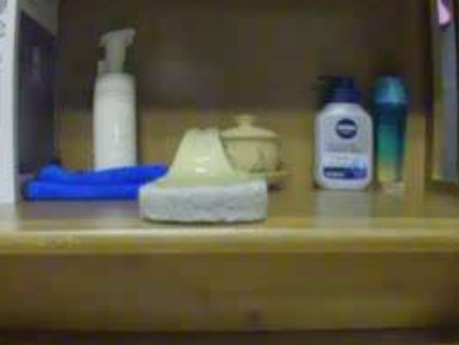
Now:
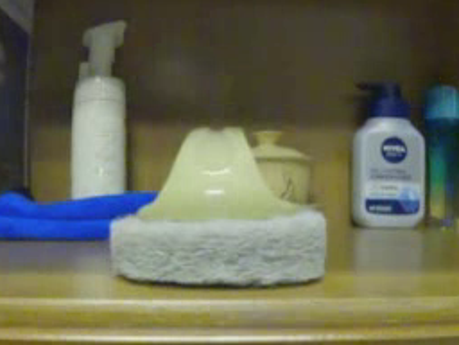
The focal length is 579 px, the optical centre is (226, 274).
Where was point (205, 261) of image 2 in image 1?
[194, 209]
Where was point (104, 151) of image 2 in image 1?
[119, 133]
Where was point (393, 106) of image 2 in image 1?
[347, 94]
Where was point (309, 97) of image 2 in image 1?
[280, 87]
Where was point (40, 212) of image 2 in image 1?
[76, 180]
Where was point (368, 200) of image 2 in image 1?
[326, 168]
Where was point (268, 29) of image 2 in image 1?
[247, 32]
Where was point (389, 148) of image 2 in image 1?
[343, 127]
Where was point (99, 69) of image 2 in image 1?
[113, 66]
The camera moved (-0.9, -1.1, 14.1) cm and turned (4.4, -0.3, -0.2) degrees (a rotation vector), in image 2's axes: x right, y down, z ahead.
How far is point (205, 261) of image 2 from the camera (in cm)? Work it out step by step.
In image 1: (194, 209)
Lens distortion: too large to triangulate
Estimated depth ≈ 16.6 cm
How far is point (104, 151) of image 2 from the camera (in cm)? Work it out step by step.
In image 1: (119, 133)
Lens distortion: too large to triangulate
Estimated depth ≈ 44.0 cm
